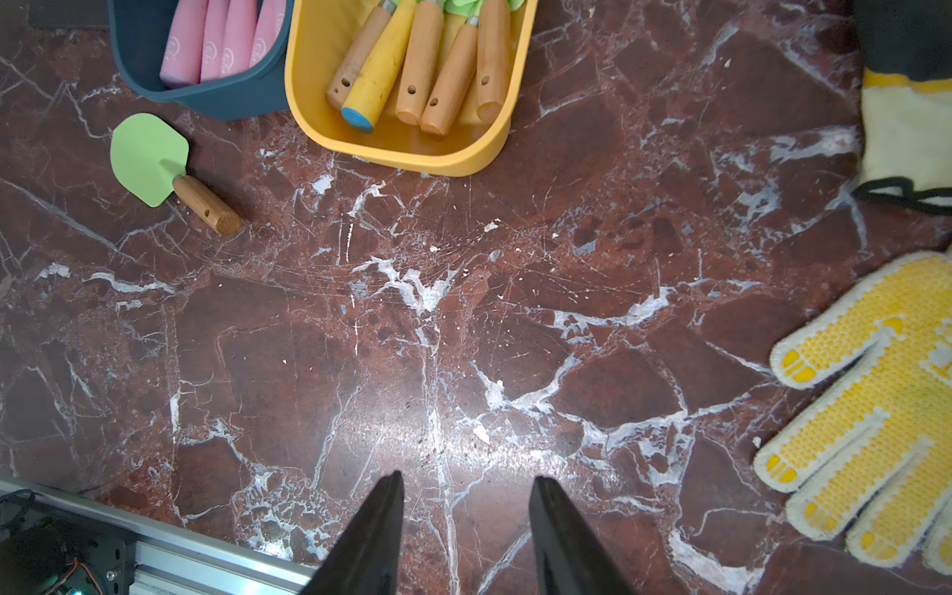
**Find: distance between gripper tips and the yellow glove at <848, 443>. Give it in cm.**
Close to 28.9 centimeters.

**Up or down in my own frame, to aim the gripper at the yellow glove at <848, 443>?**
Go down.

